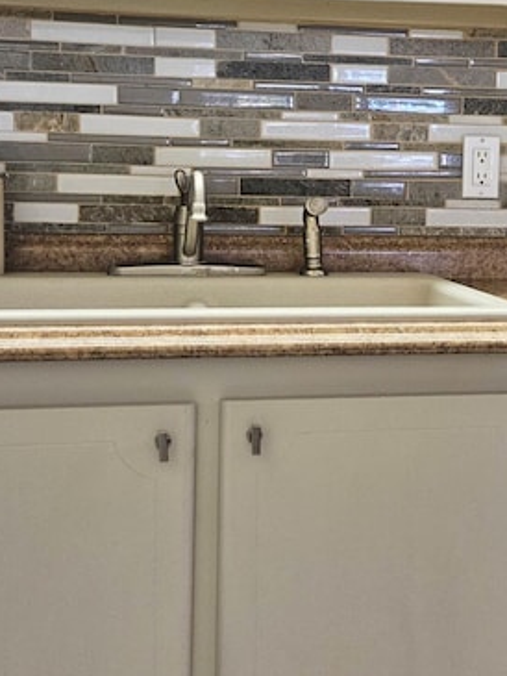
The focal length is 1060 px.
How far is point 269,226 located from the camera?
202 cm

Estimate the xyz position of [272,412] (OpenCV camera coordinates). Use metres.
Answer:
(0.03, 0.10, 1.43)

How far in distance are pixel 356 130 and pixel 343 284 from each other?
31cm

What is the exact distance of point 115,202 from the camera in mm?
1997

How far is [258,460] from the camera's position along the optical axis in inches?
56.8

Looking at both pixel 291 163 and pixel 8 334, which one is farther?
pixel 291 163

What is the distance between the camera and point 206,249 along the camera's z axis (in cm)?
201

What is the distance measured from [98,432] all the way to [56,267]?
2.11 feet

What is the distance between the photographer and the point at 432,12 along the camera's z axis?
1.90 meters

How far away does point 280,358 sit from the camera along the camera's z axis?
143cm

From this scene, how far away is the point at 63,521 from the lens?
56.6 inches

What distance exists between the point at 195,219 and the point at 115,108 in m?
0.27

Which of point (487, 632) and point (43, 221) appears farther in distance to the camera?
point (43, 221)

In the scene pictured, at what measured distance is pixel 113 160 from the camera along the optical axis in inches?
78.1

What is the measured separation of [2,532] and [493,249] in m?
1.08

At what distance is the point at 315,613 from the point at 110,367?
0.43m

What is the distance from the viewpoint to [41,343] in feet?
4.56

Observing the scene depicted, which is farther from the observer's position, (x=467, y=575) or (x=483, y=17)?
(x=483, y=17)

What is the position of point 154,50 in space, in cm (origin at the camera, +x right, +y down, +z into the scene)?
(-18, -53, 196)

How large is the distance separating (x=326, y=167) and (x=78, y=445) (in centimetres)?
84

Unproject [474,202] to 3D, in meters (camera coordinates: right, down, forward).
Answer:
(0.44, -0.27, 2.05)
